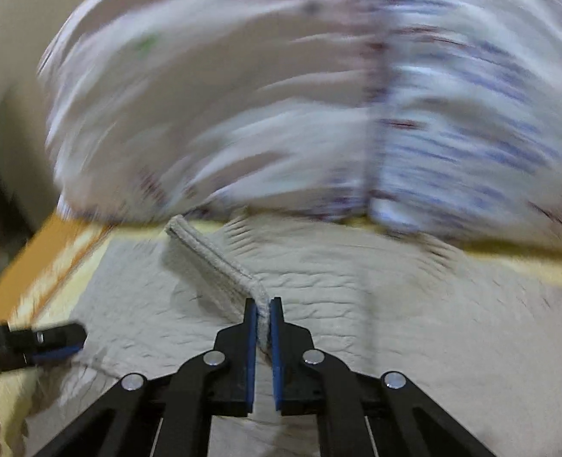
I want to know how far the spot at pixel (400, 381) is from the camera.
0.063 metres

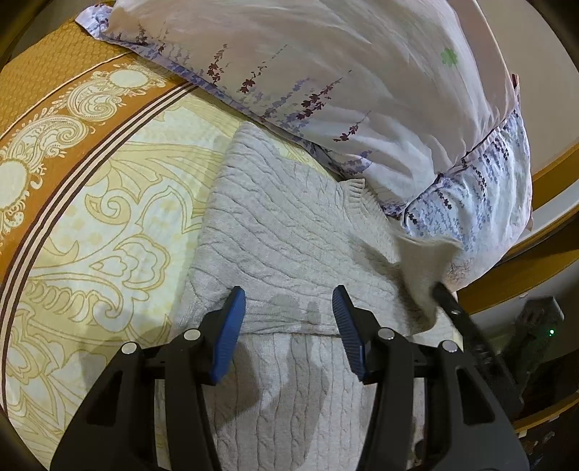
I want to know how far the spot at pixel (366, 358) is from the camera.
0.069 metres

